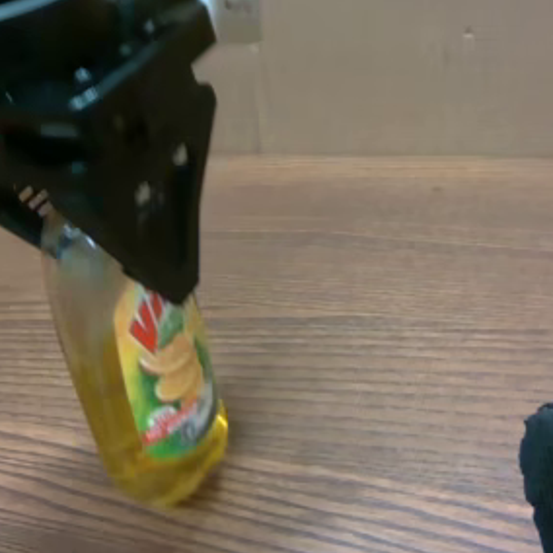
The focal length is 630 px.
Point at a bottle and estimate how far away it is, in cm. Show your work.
Location: (131, 333)
Edges: (71, 369), (205, 333)
Size in pixels = sqrt((205 - 71)^2 + (369 - 333)^2) = 139 px
Physical size ≈ 5.2 cm
Distance from the camera = focal length * physical size / size in pixels = 630 * 5.2 / 139 = 23.6 cm
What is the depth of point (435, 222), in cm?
48.9
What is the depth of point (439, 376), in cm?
34.4
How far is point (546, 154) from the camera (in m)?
0.57
